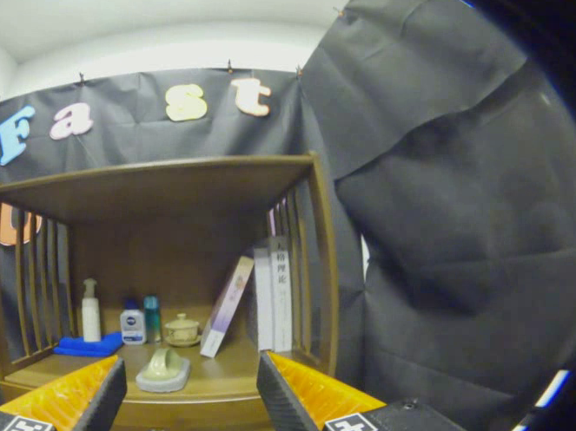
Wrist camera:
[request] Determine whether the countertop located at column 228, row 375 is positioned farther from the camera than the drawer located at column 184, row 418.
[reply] yep
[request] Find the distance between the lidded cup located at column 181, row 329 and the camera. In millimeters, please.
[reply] The depth is 538 mm.
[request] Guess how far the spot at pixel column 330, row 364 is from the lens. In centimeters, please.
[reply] 35.6 cm, roughly.
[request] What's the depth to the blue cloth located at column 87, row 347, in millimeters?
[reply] That's 404 mm.
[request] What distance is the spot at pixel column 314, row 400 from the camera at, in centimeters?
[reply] The camera is 9.3 cm from the spot at pixel column 314, row 400.
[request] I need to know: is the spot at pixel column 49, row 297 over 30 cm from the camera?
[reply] yep
